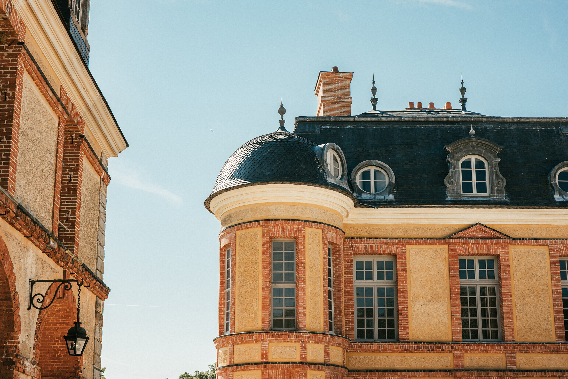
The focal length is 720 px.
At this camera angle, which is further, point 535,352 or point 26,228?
point 535,352

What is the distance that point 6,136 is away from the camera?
942 centimetres

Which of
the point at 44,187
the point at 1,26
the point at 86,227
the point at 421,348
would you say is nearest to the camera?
the point at 1,26

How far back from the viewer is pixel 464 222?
20.1m

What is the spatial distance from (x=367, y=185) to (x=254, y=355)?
602 cm

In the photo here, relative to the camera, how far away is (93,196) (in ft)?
48.0

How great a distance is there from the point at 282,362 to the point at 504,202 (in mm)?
7778

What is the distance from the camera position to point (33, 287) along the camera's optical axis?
10.3 m

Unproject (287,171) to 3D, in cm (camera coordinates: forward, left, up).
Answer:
(1870, -9, 46)

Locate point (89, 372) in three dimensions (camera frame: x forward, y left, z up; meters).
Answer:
(13.80, 3.73, -3.51)

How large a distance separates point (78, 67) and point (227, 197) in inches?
299

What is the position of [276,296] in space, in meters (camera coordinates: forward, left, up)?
(18.39, 0.18, -2.74)

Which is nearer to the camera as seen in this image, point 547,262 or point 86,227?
point 86,227

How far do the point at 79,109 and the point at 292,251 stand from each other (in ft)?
24.4

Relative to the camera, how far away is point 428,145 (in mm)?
21500

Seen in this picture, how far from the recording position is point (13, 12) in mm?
9391

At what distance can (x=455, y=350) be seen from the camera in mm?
19000

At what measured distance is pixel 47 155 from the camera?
11.5m

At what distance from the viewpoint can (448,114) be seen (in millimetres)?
23781

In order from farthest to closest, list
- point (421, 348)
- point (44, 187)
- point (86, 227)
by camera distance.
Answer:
point (421, 348) > point (86, 227) > point (44, 187)

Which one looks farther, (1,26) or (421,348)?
(421,348)

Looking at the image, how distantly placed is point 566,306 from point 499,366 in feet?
9.00

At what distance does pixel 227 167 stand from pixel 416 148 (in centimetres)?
575
